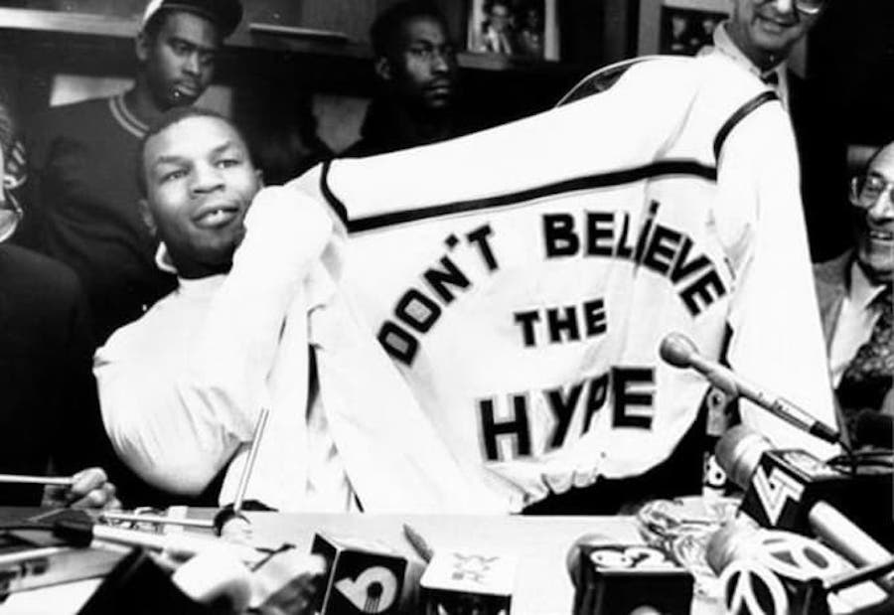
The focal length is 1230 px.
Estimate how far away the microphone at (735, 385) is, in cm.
197.8
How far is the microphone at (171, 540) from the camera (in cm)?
148.8
